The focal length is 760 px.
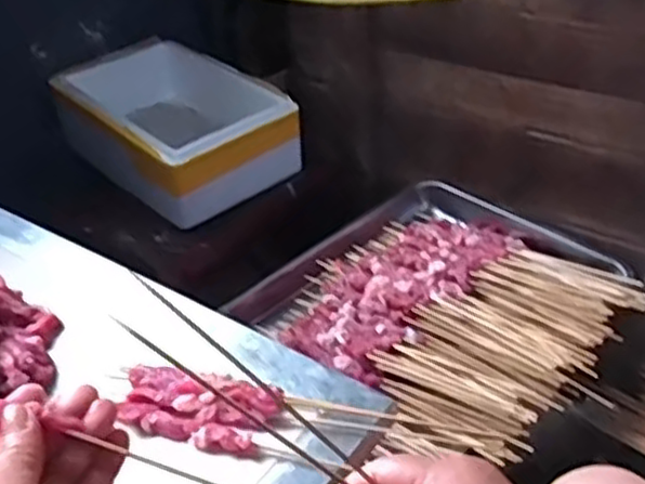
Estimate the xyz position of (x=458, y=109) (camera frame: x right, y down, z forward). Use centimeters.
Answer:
(19.0, -18.4, 106.0)

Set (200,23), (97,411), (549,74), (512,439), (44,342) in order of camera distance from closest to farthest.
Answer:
(97,411) → (44,342) → (512,439) → (549,74) → (200,23)

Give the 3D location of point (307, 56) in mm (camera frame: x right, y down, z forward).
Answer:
(-22, -282, 1163)

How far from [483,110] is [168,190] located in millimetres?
443

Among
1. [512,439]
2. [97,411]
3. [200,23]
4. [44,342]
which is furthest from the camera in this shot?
[200,23]

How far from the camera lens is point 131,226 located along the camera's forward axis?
3.537 feet

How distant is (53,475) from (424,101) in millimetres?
817

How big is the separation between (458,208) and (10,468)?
0.75m

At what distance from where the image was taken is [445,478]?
362 millimetres

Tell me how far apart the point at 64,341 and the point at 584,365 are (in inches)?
19.05

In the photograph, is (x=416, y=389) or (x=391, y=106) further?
(x=391, y=106)

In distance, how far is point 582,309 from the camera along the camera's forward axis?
2.571ft

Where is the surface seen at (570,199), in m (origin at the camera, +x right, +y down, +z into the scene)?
(0.338, -0.057, 1.028)

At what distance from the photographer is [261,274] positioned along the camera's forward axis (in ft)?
4.22

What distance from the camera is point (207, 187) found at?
1034mm

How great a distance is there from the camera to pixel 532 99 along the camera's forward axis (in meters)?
0.99

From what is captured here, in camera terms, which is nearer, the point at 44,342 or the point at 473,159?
the point at 44,342

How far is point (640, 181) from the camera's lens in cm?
95.4

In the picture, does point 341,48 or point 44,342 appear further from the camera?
point 341,48

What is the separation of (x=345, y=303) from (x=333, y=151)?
1.504 feet

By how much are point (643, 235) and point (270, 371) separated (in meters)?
0.63

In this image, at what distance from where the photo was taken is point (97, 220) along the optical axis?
1097 mm

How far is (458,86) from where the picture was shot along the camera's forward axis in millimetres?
1042
